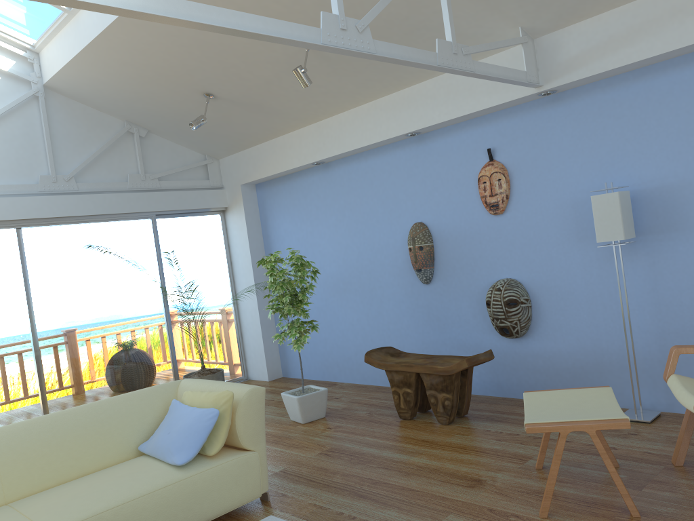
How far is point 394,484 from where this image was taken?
3348mm

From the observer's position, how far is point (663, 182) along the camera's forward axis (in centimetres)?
375

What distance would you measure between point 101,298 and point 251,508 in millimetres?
3326

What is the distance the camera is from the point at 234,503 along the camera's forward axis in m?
3.12

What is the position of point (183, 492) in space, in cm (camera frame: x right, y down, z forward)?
(-80, 113, 292)

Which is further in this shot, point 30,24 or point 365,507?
point 30,24

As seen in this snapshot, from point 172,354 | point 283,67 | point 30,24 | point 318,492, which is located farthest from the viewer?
point 172,354

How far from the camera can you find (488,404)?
4618 mm

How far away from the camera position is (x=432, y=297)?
516 cm

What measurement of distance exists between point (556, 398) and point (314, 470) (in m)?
1.54

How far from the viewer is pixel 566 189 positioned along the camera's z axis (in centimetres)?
420

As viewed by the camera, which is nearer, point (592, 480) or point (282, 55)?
point (592, 480)

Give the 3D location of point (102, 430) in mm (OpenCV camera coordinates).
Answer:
(-1360, 945, 3345)

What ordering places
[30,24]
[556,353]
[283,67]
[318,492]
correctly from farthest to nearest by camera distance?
[30,24], [283,67], [556,353], [318,492]

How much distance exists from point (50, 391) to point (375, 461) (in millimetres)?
3358

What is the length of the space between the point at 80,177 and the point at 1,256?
1056 millimetres

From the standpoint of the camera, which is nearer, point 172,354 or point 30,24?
point 30,24

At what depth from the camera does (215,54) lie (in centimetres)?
473

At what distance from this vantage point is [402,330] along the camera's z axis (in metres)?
5.44

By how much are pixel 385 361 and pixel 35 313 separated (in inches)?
127

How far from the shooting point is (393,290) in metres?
5.47

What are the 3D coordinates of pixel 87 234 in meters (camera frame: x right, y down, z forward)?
(-2.51, -0.25, 5.81)

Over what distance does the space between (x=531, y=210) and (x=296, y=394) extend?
7.65ft
